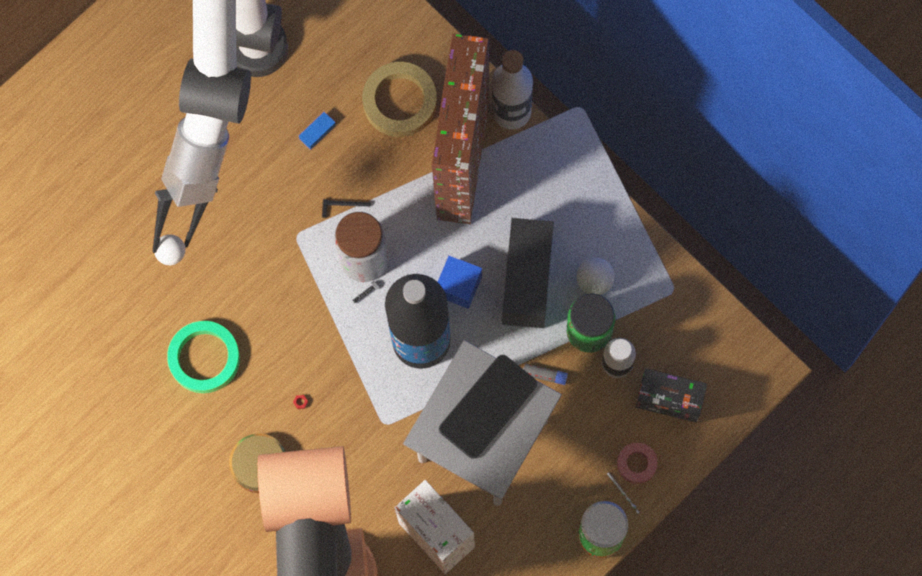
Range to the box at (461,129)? 3.16 metres
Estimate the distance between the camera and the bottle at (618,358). 3.28 metres
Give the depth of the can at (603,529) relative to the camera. 3.19 metres
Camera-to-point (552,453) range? 3.35 metres
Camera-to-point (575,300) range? 3.29 metres
